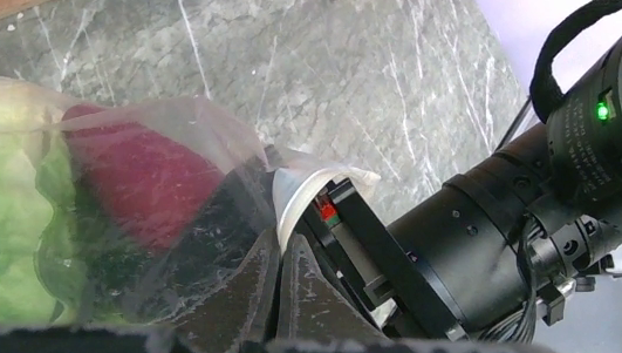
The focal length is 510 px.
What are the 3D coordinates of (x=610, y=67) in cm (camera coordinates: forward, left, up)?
(12.3, -7.3, 2.7)

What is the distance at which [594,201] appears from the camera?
152 mm

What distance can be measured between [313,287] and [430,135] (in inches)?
19.10

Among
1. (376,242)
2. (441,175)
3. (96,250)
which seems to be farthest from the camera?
(441,175)

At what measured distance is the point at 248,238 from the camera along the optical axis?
0.18 metres

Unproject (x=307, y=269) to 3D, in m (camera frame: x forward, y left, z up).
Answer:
(0.110, 0.001, -0.020)

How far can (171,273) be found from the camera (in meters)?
0.18

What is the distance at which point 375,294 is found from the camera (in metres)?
0.16

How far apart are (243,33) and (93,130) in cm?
19.6

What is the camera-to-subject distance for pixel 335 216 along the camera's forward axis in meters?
0.17

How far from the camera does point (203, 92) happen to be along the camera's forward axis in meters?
0.39

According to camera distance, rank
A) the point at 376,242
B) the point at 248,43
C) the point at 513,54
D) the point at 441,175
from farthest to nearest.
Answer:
the point at 513,54
the point at 441,175
the point at 248,43
the point at 376,242

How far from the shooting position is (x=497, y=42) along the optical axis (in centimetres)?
69.4

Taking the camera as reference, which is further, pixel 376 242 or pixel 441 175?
pixel 441 175

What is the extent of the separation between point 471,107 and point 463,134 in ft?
0.15

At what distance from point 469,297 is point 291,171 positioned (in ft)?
0.24

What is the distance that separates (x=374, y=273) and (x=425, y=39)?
484 mm

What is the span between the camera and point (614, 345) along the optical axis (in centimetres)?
74.1

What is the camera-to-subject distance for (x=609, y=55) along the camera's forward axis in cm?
12.8

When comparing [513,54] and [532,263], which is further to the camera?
[513,54]

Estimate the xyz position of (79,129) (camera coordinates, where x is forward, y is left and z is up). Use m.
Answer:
(0.270, 0.124, 0.025)

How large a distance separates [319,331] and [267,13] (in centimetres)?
40.9

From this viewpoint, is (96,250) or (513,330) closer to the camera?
(513,330)
